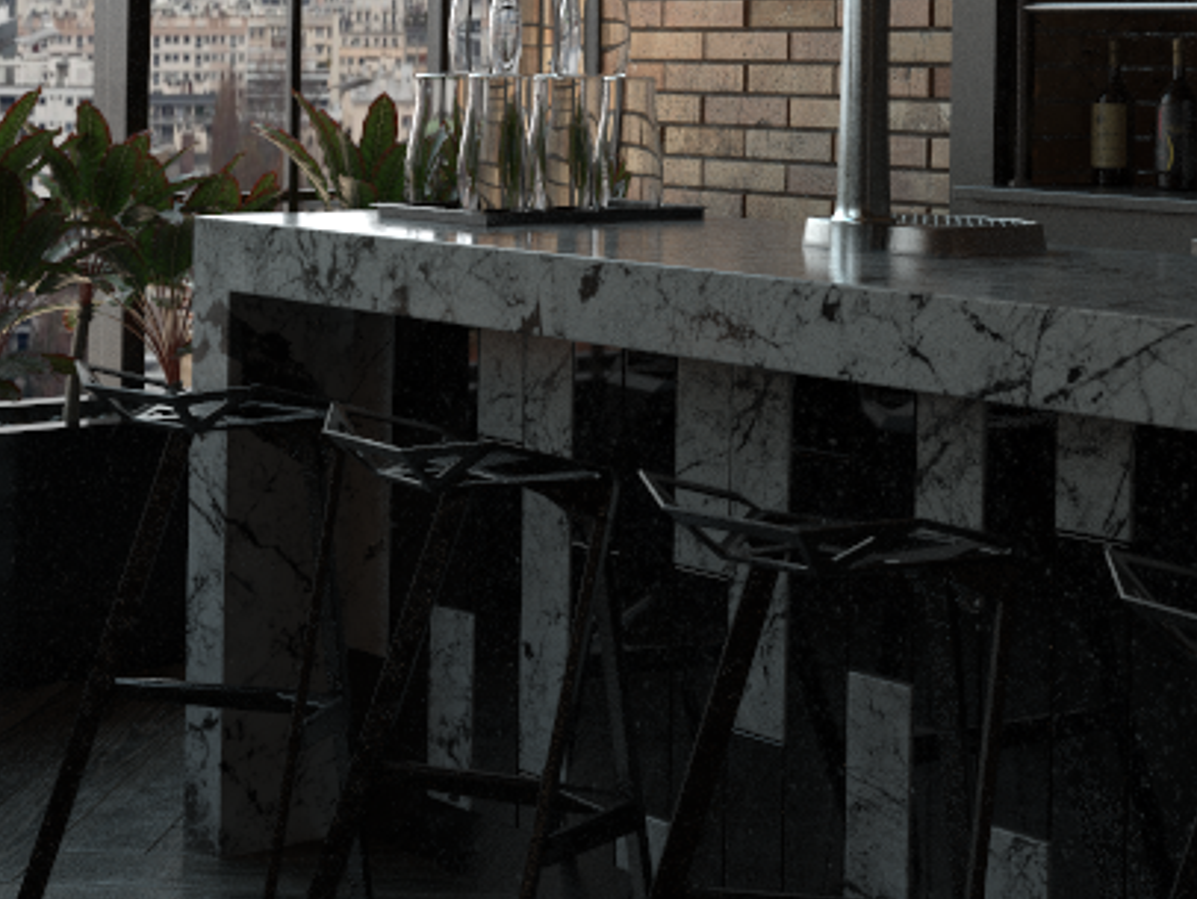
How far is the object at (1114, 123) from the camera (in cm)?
527.4
